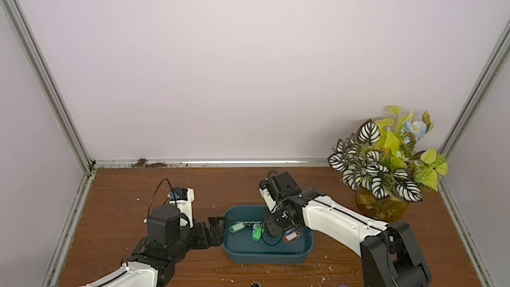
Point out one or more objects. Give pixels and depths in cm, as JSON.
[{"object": "potted plant in yellow vase", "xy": [382, 162], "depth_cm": 90.5}]
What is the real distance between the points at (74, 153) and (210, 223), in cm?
63.3
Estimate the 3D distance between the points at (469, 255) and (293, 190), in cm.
59.5
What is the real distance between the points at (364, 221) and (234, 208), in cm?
44.4
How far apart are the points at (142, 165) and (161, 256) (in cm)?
62.1
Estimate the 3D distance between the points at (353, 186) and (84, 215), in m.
0.779
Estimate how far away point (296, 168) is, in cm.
125.1
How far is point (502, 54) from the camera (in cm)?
93.5
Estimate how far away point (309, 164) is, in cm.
128.7
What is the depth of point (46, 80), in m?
1.004
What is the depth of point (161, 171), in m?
1.251
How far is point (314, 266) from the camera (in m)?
0.993
